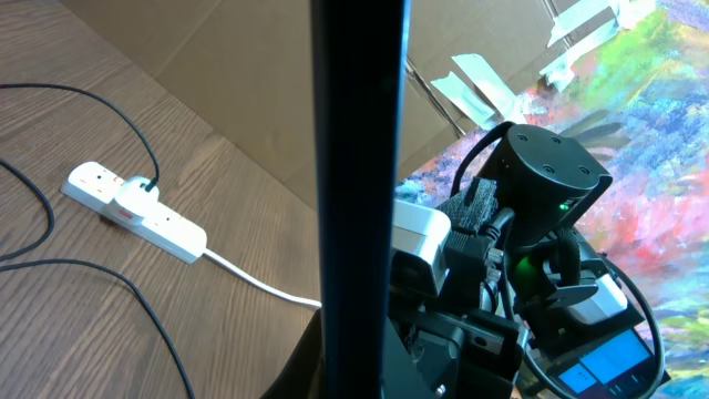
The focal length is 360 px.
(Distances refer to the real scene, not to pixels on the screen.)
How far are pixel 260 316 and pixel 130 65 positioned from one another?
0.59 m

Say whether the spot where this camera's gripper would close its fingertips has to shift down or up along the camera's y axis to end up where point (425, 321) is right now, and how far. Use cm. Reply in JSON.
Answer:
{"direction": "down", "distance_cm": 2.7}

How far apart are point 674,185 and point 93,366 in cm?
143.4

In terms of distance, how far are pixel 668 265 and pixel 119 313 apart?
1.64 metres

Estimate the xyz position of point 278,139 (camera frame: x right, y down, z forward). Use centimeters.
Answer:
(-18.9, -15.0, 88.4)

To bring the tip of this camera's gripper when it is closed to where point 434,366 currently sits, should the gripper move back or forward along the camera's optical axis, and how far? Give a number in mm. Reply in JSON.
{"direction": "forward", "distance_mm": 68}

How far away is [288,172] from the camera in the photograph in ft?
3.08

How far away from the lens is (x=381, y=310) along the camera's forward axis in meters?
0.06

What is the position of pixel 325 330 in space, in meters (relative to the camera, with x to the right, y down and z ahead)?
(-0.005, 0.022, 0.060)

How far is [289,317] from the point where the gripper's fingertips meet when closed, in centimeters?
62.0

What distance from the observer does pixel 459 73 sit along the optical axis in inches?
32.77

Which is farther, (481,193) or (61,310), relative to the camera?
(61,310)

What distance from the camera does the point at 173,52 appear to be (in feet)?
2.51

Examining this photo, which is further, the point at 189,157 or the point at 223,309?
the point at 189,157

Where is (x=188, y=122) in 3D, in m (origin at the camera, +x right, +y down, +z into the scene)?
(-0.369, -0.172, 0.795)

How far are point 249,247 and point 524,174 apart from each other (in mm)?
604

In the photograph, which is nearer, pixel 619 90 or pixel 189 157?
pixel 189 157

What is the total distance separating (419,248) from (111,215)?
508mm

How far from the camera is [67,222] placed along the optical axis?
0.46 m

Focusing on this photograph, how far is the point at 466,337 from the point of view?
0.603 ft

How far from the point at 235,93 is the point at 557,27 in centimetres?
74.0

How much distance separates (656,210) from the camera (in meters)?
1.12

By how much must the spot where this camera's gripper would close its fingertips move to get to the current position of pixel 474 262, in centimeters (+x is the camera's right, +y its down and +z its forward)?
(5.3, -0.6, 6.3)

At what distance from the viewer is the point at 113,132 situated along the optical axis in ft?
2.00

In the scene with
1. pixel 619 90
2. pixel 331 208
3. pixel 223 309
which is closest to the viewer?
pixel 331 208

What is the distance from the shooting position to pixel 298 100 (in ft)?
2.74

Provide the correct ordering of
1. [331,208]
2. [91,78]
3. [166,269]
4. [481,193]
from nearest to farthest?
[331,208] < [481,193] < [166,269] < [91,78]
